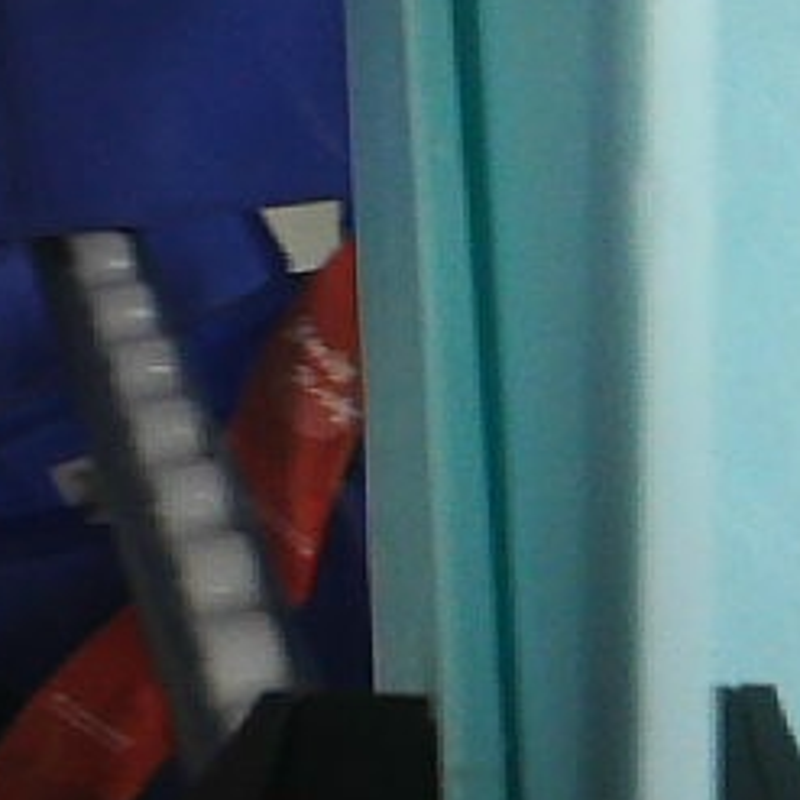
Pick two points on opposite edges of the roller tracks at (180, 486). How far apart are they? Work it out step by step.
True size ≈ 4.5 cm
Edge pixels: (104, 511), (234, 469)
Size in the image = √((234 − 104)² + (511 − 469)²) = 137 px
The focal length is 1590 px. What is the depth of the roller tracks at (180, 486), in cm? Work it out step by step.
Distance from the camera = focal length × true size / size in the image = 1590 × 4.5 / 137 = 52.2 cm
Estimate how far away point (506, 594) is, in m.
0.098
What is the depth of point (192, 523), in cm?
53.0
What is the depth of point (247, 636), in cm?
49.3
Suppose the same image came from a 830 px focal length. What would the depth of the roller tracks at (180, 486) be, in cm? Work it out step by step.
Distance from the camera = focal length × true size / size in the image = 830 × 4.5 / 137 = 27.3 cm
